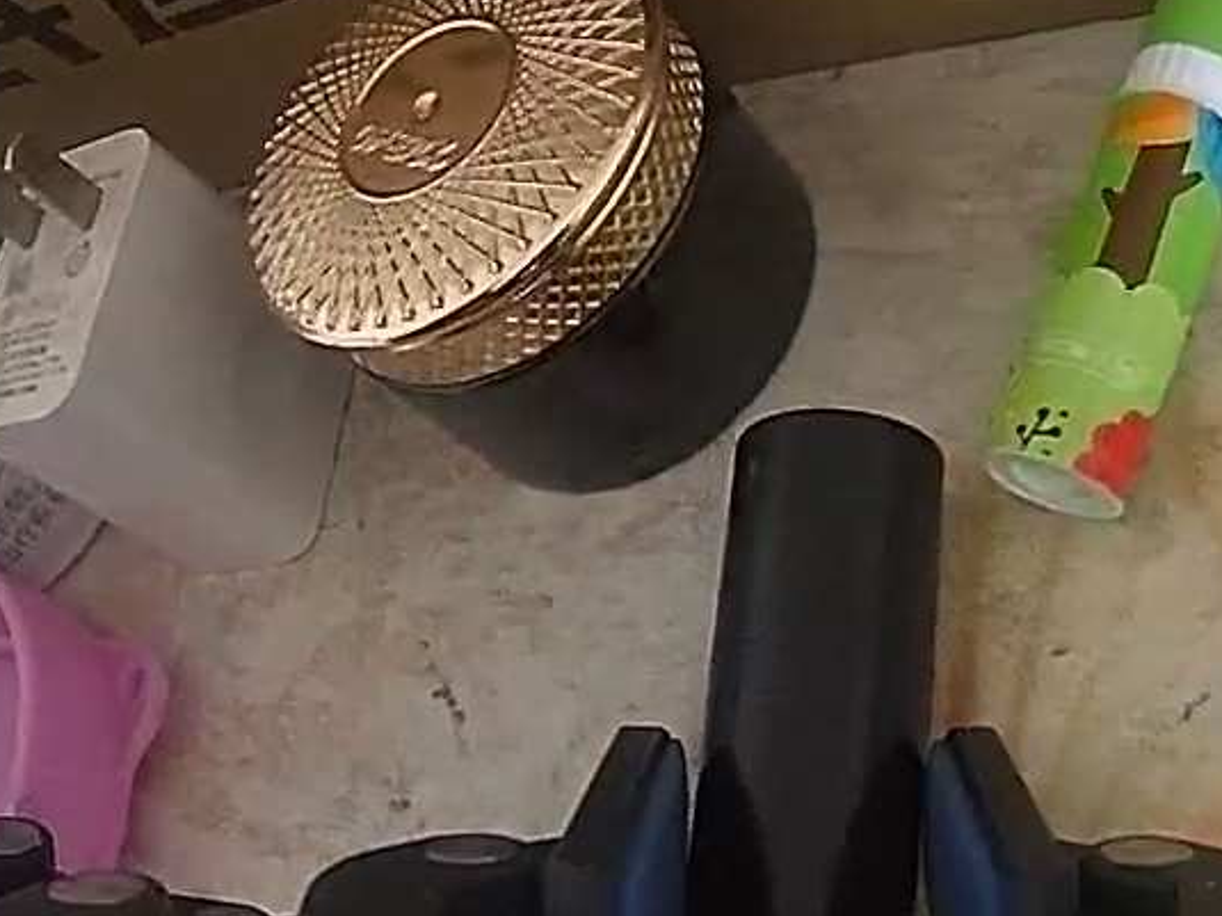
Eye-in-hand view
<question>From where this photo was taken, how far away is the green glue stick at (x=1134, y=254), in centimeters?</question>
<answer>approx. 17.5 centimeters</answer>
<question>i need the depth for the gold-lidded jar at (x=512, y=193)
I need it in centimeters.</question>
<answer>approx. 17.7 centimeters</answer>
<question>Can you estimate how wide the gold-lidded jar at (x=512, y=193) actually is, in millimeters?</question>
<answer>approx. 50 millimeters</answer>
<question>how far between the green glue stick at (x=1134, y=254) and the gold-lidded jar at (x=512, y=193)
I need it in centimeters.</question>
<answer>approx. 6.5 centimeters</answer>
